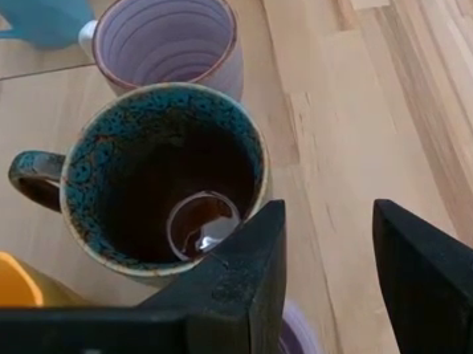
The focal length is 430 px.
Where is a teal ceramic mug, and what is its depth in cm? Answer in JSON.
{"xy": [154, 187], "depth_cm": 27.3}
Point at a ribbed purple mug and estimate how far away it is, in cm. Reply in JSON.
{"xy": [162, 37], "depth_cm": 29.2}
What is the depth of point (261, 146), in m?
0.205
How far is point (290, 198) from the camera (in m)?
0.362
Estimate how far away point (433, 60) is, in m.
0.431
